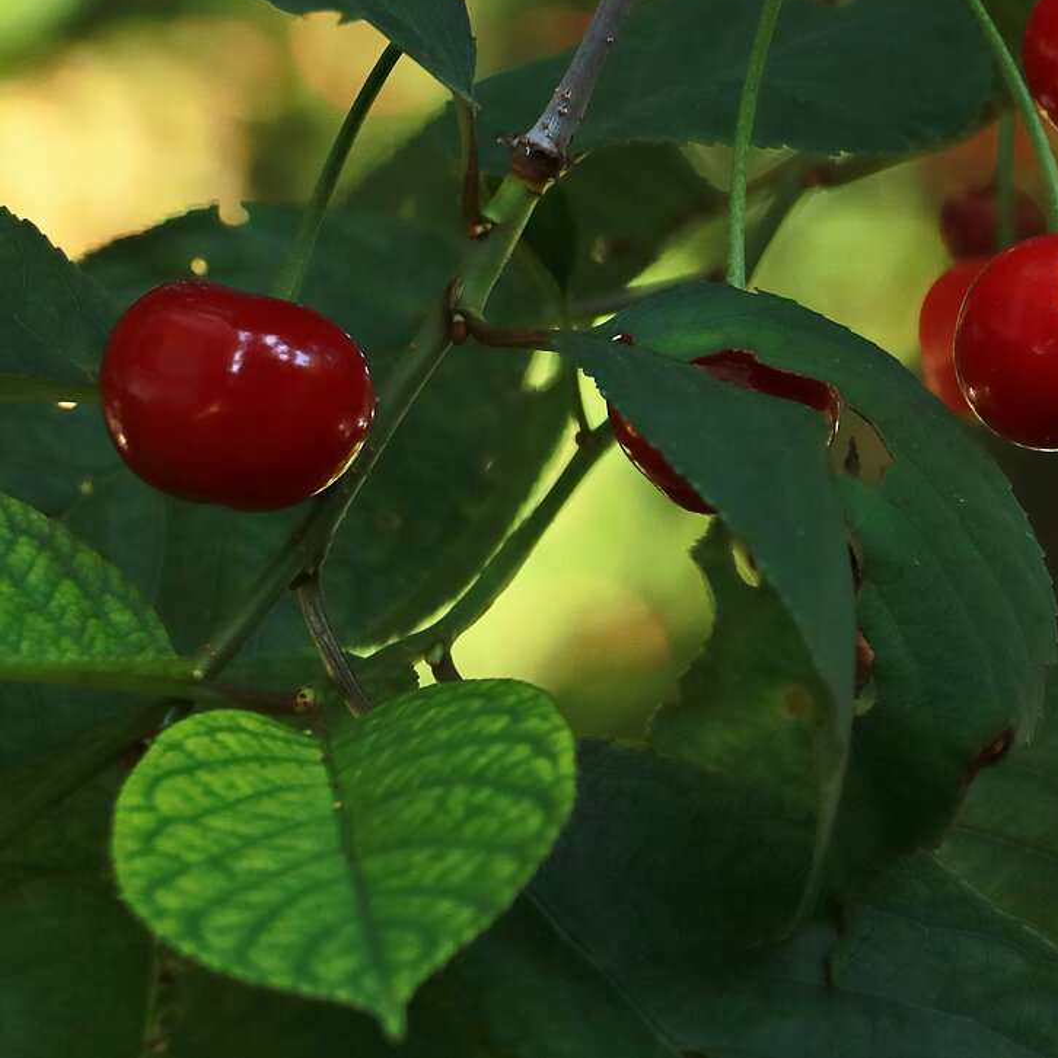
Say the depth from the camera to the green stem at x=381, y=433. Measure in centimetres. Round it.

19cm

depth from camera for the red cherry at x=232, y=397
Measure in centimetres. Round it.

19cm

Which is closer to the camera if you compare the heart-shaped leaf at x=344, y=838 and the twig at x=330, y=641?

The heart-shaped leaf

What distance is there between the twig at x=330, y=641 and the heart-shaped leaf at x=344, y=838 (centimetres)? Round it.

3cm

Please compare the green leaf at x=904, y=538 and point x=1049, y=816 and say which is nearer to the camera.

The green leaf at x=904, y=538

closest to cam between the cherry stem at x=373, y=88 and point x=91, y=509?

The cherry stem at x=373, y=88

